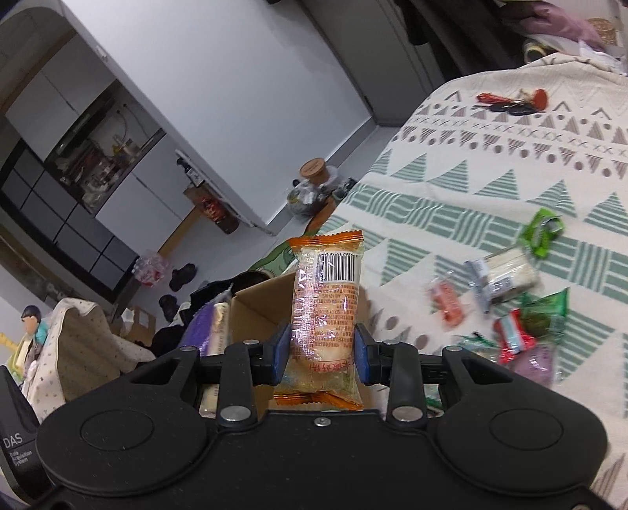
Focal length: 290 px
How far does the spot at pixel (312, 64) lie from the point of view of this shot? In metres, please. Relative to the camera, the spot at pixel (312, 64) sits at a depth of 1.272 metres.
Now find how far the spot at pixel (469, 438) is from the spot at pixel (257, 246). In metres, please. Measured in 3D, the distance from the spot at pixel (257, 246) to the spot at pixel (469, 438) is 1.498 metres.
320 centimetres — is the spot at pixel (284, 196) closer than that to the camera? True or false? true
